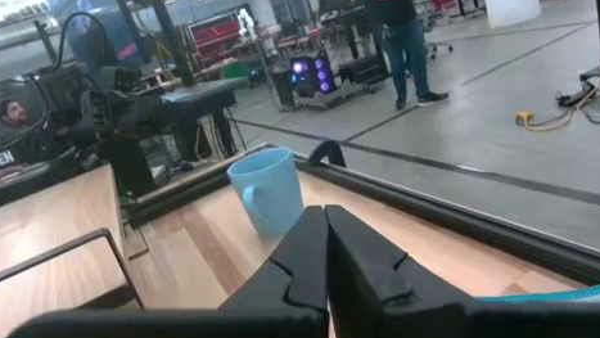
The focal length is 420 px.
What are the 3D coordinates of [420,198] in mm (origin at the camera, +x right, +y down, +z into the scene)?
(145, 35, 513)

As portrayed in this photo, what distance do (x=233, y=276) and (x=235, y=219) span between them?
0.525 ft

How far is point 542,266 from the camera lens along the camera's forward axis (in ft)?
1.185

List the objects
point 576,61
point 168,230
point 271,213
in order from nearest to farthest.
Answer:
point 271,213
point 168,230
point 576,61

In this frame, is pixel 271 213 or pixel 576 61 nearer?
pixel 271 213

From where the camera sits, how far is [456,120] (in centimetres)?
327.6

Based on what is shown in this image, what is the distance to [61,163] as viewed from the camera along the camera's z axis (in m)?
0.656

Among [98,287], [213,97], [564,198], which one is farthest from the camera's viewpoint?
[564,198]

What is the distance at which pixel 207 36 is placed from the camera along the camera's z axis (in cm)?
532.3

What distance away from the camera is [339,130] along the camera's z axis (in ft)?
12.992

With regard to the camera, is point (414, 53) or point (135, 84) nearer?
point (135, 84)

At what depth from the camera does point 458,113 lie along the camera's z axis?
338.3cm

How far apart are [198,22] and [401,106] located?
9.395ft

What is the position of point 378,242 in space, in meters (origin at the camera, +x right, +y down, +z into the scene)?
(0.015, 0.014, 0.083)

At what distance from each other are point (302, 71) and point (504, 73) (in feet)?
7.130

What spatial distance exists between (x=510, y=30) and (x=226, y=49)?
3748 millimetres

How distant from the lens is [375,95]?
4.698 meters

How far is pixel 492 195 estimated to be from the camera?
214.5 cm

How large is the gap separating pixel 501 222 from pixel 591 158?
2.209 metres

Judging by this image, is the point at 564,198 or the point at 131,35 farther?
the point at 564,198

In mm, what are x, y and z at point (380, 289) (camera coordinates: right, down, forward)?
(12, 18, 64)

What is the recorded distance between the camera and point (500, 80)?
3.825 metres

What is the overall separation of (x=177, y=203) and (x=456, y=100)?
3.386 meters
